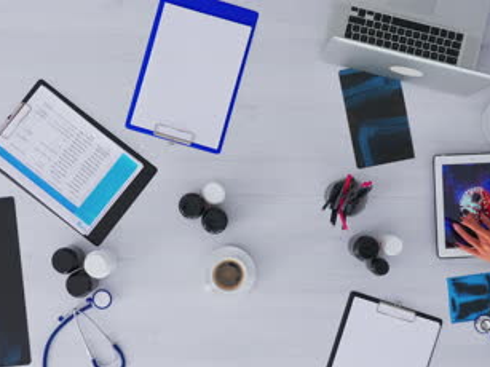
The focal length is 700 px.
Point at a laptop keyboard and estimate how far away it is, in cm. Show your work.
Pixel: (404, 35)
Endpoints: (348, 23), (460, 50)
Size in pixels = √((460 - 348)² + (50 - 23)²) = 115 px
Actual size ≈ 25.9 cm
Depth = focal length × actual size / size in pixels = 700 × 25.9 / 115 = 157.7 cm
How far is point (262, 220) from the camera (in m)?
1.61
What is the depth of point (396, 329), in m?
1.60
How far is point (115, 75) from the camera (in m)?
1.60
